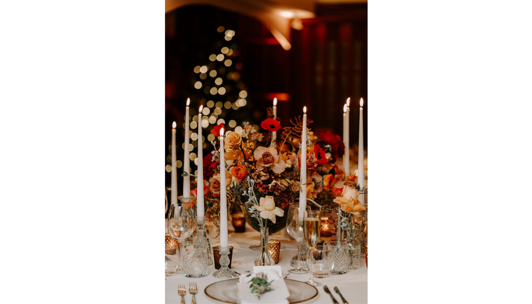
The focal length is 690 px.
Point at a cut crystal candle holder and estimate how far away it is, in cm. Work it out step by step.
Location: (224, 265)
Edges: (223, 247), (225, 278)
Apparent size = √((225 − 223)² + (278 − 247)²) = 31 px
Real size ≈ 9.0 cm
Depth = focal length × real size ÷ apparent size = 690 × 9.0 ÷ 31 = 200.3 cm
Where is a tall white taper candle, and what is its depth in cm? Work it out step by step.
Location: (223, 194)
Edges: (222, 127), (223, 246)
Apparent size = √((223 − 222)² + (246 − 127)²) = 119 px
Real size ≈ 33.4 cm
Depth = focal length × real size ÷ apparent size = 690 × 33.4 ÷ 119 = 193.7 cm
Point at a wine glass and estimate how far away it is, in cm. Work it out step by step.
Location: (311, 238)
Edges: (311, 210), (311, 284)
Apparent size = 284 − 210 = 74 px
Real size ≈ 20.7 cm
Depth = focal length × real size ÷ apparent size = 690 × 20.7 ÷ 74 = 193.0 cm
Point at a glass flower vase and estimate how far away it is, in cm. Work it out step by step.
Location: (264, 250)
Edges: (264, 227), (264, 265)
Apparent size = 265 − 227 = 38 px
Real size ≈ 11.6 cm
Depth = focal length × real size ÷ apparent size = 690 × 11.6 ÷ 38 = 210.6 cm
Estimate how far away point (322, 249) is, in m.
2.04
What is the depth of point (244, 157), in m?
2.19
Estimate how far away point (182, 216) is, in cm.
202.9
